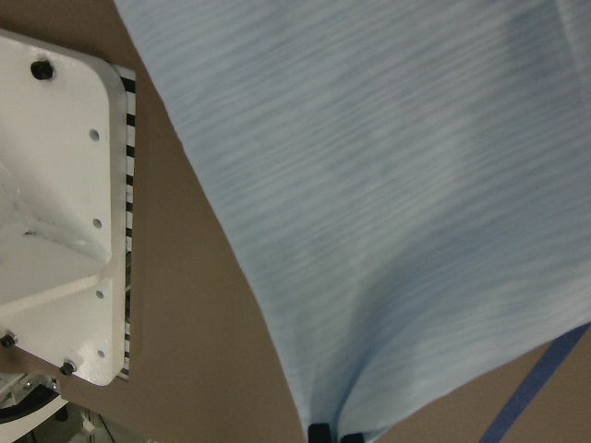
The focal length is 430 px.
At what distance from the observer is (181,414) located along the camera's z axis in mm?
345

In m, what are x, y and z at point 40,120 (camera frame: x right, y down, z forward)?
(-0.150, -0.058, 0.249)

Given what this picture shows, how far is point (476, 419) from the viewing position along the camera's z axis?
257 mm

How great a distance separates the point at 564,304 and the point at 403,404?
0.294ft

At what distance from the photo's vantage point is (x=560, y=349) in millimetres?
221

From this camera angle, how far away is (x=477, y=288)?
0.200 m

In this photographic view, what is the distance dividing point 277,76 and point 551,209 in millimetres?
143

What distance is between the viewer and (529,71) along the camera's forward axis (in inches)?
7.43

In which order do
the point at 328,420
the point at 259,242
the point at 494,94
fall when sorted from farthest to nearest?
the point at 259,242, the point at 494,94, the point at 328,420

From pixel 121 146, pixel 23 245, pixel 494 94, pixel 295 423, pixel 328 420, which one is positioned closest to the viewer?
pixel 328 420

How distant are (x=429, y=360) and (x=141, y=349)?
226 mm

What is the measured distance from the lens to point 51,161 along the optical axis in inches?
10.20

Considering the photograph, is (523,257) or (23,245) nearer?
(523,257)

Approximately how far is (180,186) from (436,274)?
0.492ft

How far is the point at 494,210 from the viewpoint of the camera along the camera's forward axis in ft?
0.673

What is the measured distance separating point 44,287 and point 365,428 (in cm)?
19.7

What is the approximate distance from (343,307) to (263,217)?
61mm

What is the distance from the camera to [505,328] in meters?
0.199

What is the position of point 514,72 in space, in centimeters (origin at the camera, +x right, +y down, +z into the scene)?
(9.7, -6.6, 19.0)

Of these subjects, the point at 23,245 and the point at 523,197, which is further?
the point at 23,245

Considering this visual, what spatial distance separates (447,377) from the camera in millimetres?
193

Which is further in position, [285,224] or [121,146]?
[121,146]

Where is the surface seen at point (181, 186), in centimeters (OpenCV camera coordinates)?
(-6.8, -2.0, 25.1)
